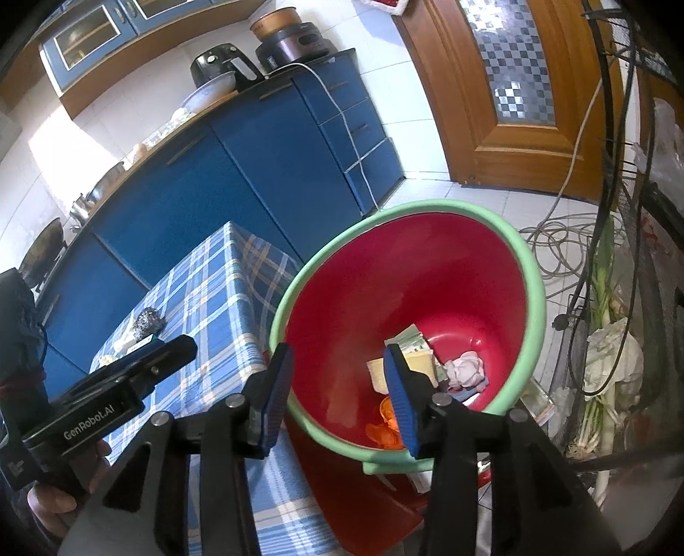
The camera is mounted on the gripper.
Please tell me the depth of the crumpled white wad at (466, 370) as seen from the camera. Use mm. 328
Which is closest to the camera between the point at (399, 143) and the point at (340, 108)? point at (340, 108)
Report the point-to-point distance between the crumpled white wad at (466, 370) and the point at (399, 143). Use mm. 1224
